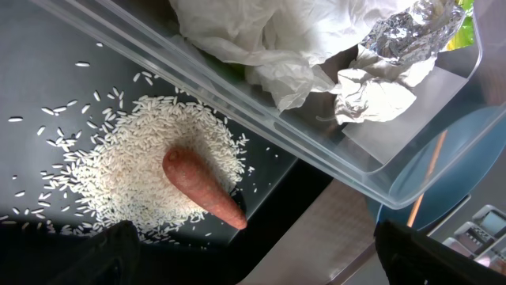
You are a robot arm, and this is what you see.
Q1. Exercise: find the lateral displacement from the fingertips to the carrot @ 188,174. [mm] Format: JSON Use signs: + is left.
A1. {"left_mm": 46}

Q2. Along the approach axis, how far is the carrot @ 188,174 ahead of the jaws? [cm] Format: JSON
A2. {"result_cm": 8.2}

